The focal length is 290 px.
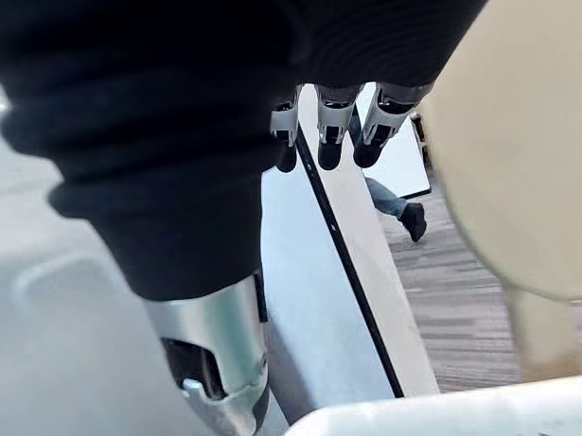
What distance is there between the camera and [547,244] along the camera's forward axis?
131mm

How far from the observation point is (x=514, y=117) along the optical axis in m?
0.136

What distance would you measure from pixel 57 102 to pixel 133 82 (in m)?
0.013

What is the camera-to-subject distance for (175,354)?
6.5cm

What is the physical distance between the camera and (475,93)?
0.468 ft

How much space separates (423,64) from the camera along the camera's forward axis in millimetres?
73

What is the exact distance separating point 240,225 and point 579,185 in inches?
5.95

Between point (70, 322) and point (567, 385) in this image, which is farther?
point (70, 322)

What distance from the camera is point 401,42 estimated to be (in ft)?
0.207

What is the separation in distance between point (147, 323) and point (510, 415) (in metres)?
0.181

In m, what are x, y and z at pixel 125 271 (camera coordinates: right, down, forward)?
(-0.035, 0.011, 0.060)

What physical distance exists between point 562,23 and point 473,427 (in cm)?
17.0

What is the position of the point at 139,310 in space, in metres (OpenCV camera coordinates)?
(-0.095, 0.058, 0.176)

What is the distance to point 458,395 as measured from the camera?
0.072 m

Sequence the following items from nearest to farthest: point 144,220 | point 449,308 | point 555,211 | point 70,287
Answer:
point 144,220 < point 555,211 < point 70,287 < point 449,308

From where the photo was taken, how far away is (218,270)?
0.195 feet

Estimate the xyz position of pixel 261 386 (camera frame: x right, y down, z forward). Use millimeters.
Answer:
(-8, 45, 75)

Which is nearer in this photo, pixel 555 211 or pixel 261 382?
pixel 261 382

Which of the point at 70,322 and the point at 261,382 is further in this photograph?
the point at 70,322

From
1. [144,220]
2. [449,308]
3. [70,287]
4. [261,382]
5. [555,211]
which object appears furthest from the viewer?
[449,308]

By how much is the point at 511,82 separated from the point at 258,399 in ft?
0.556

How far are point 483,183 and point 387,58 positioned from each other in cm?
10.3

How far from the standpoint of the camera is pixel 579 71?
0.125 meters
